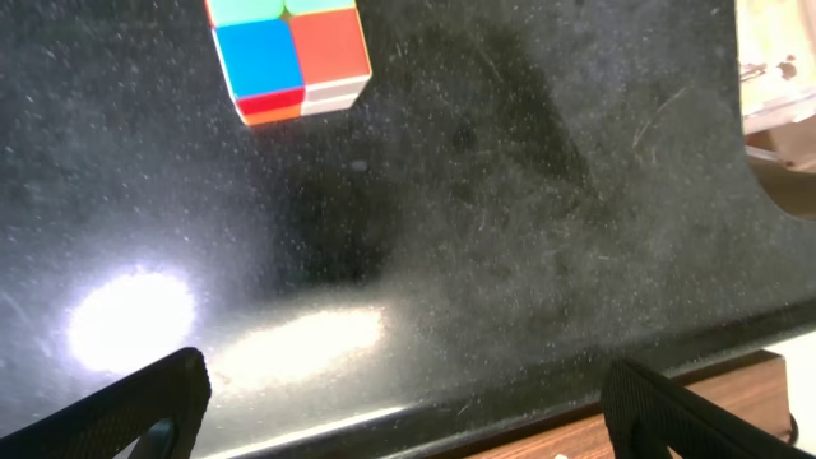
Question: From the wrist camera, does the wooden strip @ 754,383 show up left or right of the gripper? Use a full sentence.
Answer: To bring the tool in line with the wooden strip @ 754,383, nudge it right.

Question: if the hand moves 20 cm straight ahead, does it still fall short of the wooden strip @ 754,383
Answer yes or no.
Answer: no

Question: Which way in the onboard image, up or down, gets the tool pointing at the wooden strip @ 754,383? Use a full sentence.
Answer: Pointing the TCP at the wooden strip @ 754,383 means moving it in the image down.

